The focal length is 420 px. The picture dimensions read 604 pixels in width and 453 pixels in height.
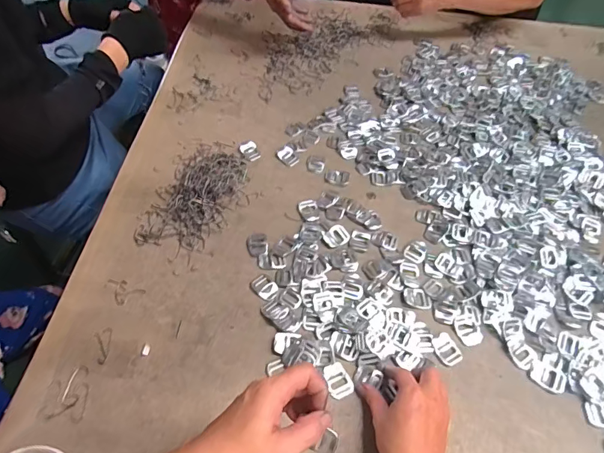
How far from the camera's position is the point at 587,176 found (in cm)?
71.4

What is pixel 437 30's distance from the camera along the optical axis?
3.253ft

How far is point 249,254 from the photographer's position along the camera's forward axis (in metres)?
0.60

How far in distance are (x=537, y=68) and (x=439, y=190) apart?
1.501 ft

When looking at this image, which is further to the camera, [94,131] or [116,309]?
[94,131]

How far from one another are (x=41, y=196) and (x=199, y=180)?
0.979 ft

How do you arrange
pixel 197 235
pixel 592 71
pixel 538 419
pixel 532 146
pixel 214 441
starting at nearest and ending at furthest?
1. pixel 214 441
2. pixel 538 419
3. pixel 197 235
4. pixel 532 146
5. pixel 592 71

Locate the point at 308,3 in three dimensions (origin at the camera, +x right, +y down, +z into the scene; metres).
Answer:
(0.014, -0.533, 1.006)

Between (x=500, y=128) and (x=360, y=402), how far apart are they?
57.0 centimetres

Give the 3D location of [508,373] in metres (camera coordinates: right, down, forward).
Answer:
(0.253, 0.180, 0.527)

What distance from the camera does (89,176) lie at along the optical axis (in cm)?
74.2

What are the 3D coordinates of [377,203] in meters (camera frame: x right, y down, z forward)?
(0.119, -0.036, 0.674)

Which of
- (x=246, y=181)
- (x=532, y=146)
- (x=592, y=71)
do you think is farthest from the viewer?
(x=592, y=71)

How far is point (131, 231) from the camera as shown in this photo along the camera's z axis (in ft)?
1.98

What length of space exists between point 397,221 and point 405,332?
185 millimetres

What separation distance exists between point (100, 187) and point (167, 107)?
190 millimetres

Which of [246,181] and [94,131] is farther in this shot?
[94,131]

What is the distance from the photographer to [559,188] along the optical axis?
27.89 inches

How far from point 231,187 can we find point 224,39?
0.43 metres

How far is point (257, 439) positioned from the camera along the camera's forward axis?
305 millimetres

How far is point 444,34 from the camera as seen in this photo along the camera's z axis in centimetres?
98.8

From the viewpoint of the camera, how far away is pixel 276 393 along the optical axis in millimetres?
324

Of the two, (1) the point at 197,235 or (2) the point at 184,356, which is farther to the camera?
(1) the point at 197,235
